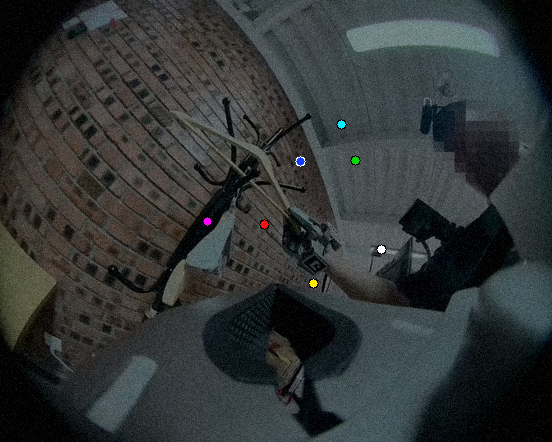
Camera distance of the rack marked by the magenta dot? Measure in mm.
291 mm
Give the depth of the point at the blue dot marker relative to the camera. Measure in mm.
1069 mm
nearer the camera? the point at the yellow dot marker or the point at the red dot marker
the point at the red dot marker
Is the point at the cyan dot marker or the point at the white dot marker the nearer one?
the point at the white dot marker
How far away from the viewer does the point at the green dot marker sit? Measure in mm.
1469 mm
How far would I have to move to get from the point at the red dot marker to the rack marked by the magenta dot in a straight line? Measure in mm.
527 mm
